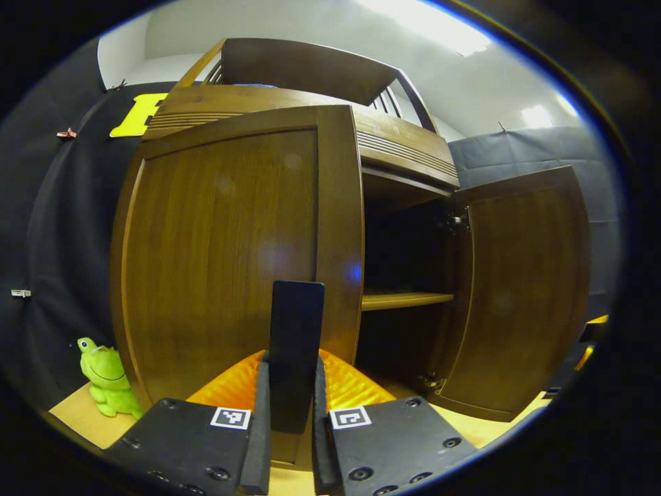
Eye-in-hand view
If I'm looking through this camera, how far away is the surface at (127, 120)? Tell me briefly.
The surface at (127, 120) sits 45.7 centimeters from the camera.
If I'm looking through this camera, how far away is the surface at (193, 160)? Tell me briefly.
The surface at (193, 160) sits 17.0 centimeters from the camera.
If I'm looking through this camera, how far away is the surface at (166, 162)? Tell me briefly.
The surface at (166, 162) sits 17.2 centimeters from the camera.
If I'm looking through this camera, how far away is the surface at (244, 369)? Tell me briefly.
The surface at (244, 369) sits 10.0 centimeters from the camera.
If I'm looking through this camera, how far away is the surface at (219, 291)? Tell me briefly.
The surface at (219, 291) sits 15.9 centimeters from the camera.
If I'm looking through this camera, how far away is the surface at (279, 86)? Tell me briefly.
The surface at (279, 86) sits 61.6 centimeters from the camera.
